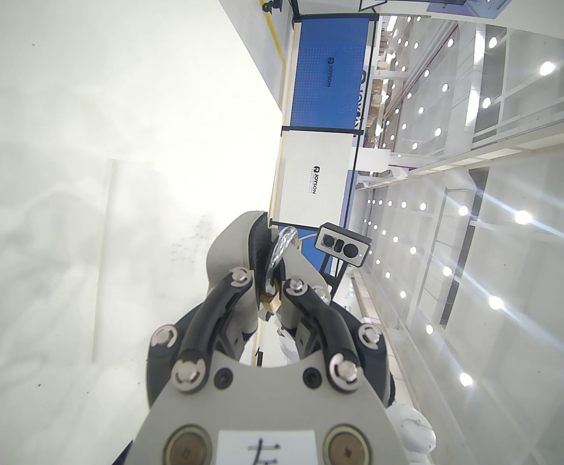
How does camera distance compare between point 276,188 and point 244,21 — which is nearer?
point 244,21

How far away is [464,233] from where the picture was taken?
430.2 centimetres

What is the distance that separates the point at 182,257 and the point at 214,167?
0.152 meters

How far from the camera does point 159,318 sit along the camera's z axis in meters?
0.281

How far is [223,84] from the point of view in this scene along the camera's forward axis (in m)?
0.319

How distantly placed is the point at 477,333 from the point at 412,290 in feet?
6.053

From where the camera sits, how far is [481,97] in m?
3.857

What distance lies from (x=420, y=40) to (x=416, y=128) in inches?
91.39

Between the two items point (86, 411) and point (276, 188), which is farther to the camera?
point (276, 188)

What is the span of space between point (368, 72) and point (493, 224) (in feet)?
11.420

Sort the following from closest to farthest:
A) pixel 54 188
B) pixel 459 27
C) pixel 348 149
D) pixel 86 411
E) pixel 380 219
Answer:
pixel 54 188
pixel 86 411
pixel 348 149
pixel 459 27
pixel 380 219

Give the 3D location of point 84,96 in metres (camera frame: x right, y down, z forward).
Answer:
(-0.145, -0.103, 0.148)

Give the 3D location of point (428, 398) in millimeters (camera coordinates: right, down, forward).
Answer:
(3307, 3553, 4182)

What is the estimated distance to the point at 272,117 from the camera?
57.6cm

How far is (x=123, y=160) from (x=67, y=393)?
0.220 metres

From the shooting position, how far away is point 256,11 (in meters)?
1.686

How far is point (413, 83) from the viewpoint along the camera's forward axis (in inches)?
218.58

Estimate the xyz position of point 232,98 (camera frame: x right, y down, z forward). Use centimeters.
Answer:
(-7.2, -22.9, 35.4)

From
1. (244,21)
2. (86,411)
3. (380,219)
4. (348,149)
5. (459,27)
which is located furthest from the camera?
(380,219)

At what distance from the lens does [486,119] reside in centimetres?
375.4

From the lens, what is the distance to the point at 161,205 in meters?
0.247

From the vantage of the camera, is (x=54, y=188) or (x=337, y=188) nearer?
(x=54, y=188)

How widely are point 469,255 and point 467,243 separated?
17.63 inches
